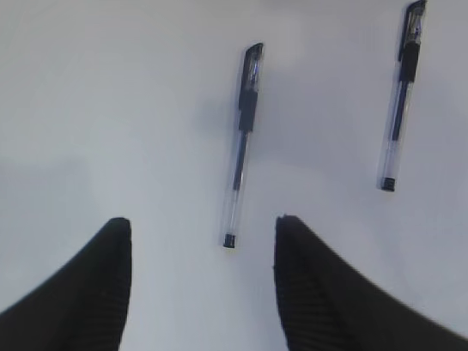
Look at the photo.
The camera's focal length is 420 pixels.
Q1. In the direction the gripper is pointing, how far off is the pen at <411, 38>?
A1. roughly 0.226 m

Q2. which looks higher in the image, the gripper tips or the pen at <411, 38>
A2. the pen at <411, 38>

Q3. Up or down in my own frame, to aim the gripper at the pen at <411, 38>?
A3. up

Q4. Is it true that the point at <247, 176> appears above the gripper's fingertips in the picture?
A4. yes

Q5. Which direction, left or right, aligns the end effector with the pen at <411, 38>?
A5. right

